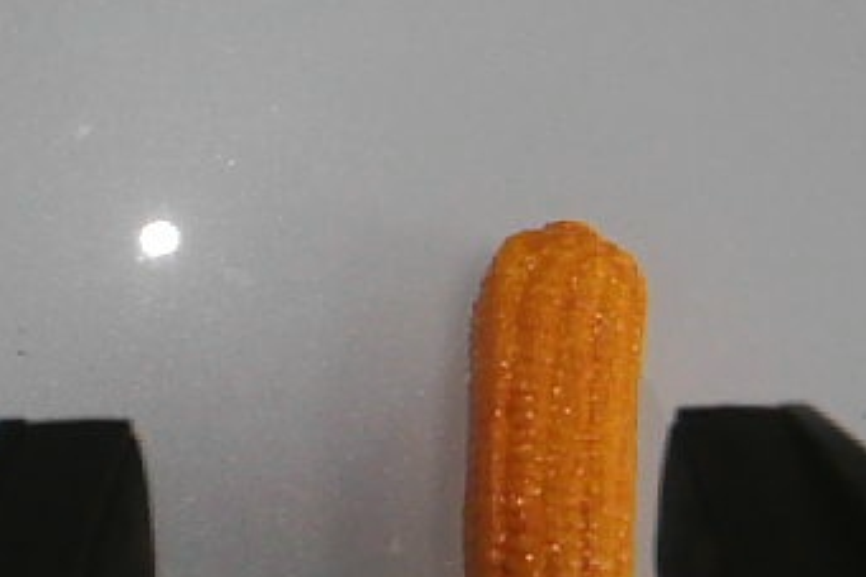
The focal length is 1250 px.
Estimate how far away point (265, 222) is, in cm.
38.2
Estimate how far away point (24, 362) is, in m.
0.354
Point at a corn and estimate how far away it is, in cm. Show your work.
Position in the image: (554, 354)
Edges: (466, 497), (633, 505)
Apparent size = √((633 - 466)² + (505 - 497)²) = 167 px
True size ≈ 4.0 cm
Distance = focal length · true size / apparent size = 1250 · 4.0 / 167 = 29.9 cm
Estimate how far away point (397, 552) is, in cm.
32.7
